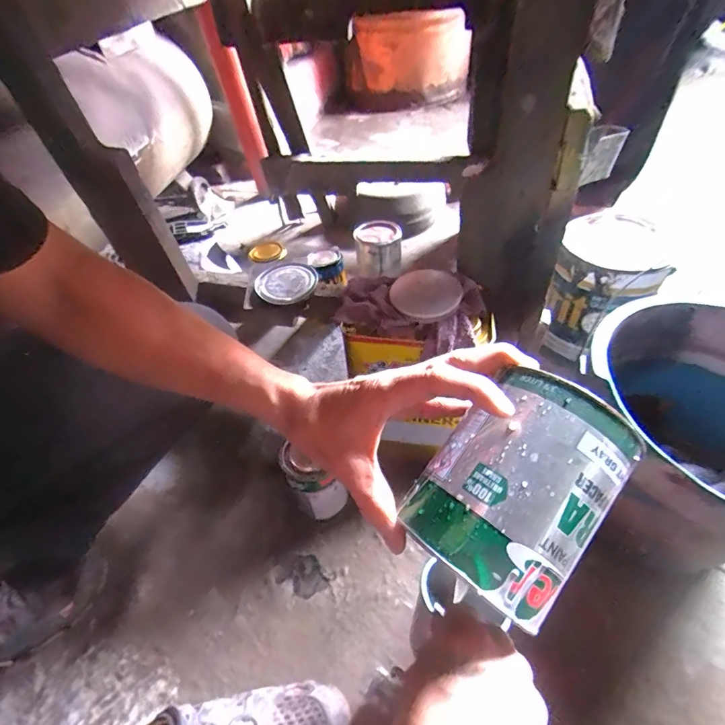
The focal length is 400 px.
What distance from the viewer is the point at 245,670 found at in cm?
45.2

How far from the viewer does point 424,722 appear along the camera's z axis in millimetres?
205

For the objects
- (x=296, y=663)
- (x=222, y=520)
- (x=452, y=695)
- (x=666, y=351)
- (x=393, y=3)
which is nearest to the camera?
(x=452, y=695)

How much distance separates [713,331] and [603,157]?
264 millimetres

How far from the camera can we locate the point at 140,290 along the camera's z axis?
338 mm

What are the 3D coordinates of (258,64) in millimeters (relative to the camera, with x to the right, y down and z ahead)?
(-221, -635, 861)

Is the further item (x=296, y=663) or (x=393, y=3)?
(x=393, y=3)

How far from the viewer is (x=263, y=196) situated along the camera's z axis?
1147 millimetres

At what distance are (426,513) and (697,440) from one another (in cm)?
48.2

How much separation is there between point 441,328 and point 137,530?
0.504m

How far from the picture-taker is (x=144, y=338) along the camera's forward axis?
322mm

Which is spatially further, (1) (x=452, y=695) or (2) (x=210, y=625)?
(2) (x=210, y=625)

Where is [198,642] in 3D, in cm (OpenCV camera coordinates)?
(-19.2, 32.7, 47.3)

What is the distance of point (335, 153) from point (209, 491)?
4.518 feet

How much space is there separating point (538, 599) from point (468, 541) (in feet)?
0.159

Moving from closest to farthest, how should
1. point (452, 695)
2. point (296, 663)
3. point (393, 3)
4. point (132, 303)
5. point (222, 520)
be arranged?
1. point (452, 695)
2. point (132, 303)
3. point (296, 663)
4. point (222, 520)
5. point (393, 3)

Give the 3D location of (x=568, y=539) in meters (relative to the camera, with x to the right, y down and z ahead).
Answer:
(0.115, 0.099, 0.226)

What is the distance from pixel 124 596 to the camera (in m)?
0.509

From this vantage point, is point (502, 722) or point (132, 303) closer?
point (502, 722)

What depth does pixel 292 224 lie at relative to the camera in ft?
3.643

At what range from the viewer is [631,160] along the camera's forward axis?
65.0 cm

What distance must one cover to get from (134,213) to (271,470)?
1.327 feet

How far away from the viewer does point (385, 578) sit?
0.505 m
